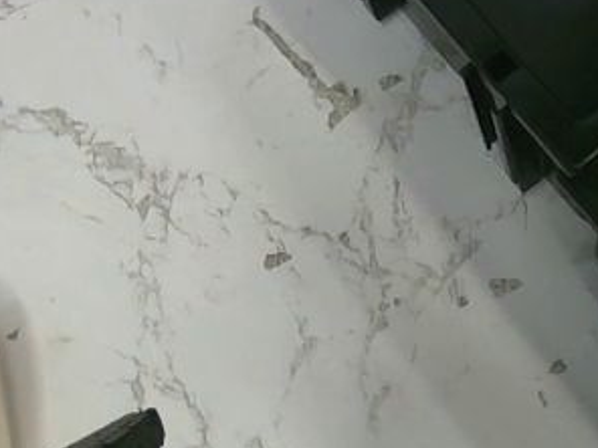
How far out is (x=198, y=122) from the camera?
32.8 cm

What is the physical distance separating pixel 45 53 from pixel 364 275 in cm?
17.5

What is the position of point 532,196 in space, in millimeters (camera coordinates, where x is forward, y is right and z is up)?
(275, 82, 10)

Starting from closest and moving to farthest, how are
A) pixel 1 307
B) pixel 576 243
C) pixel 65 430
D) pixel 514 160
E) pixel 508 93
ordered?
pixel 508 93, pixel 514 160, pixel 576 243, pixel 65 430, pixel 1 307

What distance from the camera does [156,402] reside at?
300mm

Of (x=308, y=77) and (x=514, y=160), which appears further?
(x=308, y=77)

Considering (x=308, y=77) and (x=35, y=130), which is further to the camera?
(x=35, y=130)

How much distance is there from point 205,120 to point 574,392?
17.7 cm

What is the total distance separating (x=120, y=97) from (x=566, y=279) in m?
0.195

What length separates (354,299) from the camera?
28.6 centimetres

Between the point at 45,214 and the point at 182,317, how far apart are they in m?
0.078

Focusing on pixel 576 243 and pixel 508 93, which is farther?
pixel 576 243

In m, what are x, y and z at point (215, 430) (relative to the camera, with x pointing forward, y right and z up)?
(0.290, -0.031, -0.076)

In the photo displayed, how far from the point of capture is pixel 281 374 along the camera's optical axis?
0.942 ft

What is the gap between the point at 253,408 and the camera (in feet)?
0.941

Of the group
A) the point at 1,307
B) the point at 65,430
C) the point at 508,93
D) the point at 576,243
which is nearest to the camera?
the point at 508,93

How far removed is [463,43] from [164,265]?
0.509 feet

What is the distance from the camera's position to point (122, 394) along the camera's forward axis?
30.6cm

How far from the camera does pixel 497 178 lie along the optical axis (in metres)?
0.281

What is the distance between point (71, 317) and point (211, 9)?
137 millimetres

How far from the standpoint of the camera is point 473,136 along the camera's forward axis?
288 mm

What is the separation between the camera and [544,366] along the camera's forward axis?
0.257 metres

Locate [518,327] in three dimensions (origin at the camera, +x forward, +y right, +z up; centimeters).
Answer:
(26.4, 7.5, -3.5)
